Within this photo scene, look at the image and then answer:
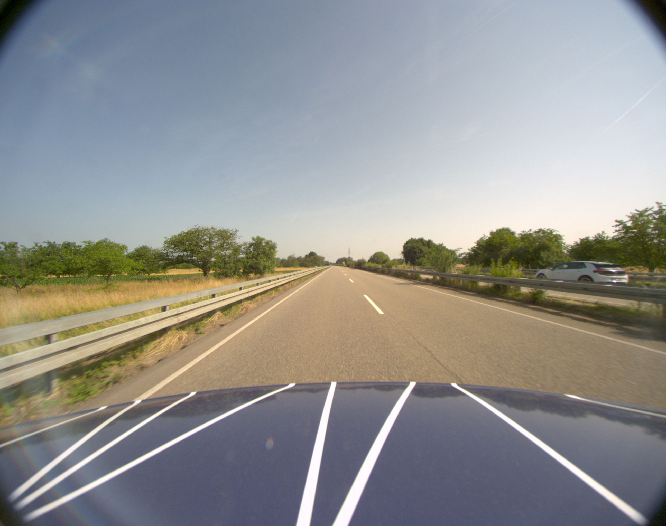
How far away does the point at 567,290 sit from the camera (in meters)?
6.84

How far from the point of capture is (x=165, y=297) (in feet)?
54.7

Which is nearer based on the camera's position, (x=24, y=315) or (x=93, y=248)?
(x=24, y=315)

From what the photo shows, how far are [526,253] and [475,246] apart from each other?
1155 cm

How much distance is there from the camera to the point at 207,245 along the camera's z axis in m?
36.3

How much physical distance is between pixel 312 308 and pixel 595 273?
1577 centimetres

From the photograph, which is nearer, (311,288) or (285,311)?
(285,311)

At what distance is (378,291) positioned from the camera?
13.2 meters

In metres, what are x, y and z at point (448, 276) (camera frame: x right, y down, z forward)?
(6.96, 0.69, 14.28)

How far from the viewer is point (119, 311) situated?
41.1ft

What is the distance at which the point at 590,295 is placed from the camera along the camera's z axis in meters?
6.30

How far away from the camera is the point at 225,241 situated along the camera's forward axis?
37082mm

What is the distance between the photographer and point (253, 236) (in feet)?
122

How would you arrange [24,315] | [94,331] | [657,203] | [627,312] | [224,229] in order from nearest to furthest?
[94,331]
[627,312]
[24,315]
[657,203]
[224,229]

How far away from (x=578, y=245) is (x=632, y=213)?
3538 cm

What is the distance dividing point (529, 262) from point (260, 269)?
39.3 meters

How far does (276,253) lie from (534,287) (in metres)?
33.9

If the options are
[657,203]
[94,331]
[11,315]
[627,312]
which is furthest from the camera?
[657,203]

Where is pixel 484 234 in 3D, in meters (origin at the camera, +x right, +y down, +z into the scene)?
(28.17, -5.75, 43.74)

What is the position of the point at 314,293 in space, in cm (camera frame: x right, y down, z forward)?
(-111, 158, 1329)

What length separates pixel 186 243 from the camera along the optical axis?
39698mm

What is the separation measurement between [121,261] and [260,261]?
14901mm

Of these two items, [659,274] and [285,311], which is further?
[659,274]
